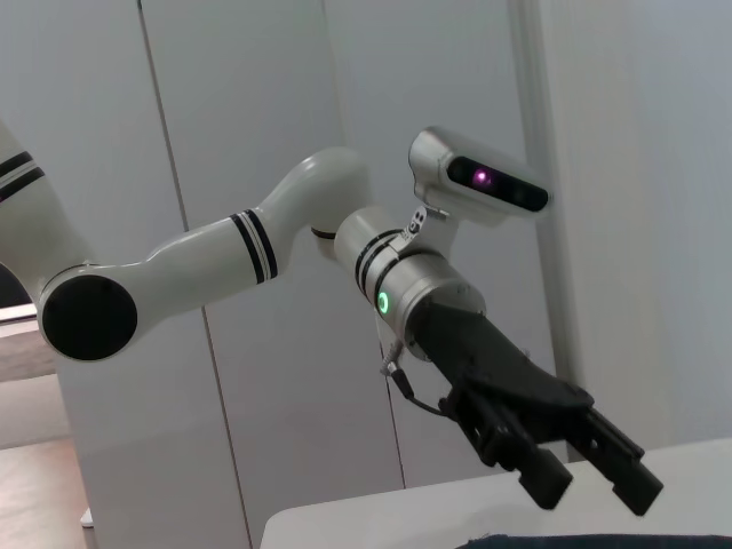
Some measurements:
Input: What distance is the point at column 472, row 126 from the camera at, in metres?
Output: About 1.154 metres from the camera.
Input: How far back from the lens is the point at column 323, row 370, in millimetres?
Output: The point at column 323, row 370 sits about 1322 millimetres away.
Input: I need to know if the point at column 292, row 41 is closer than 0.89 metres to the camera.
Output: no
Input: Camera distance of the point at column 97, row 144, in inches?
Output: The depth is 48.2 inches.
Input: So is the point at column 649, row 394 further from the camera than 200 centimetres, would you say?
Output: no
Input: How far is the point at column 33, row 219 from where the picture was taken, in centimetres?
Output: About 49.9 centimetres.
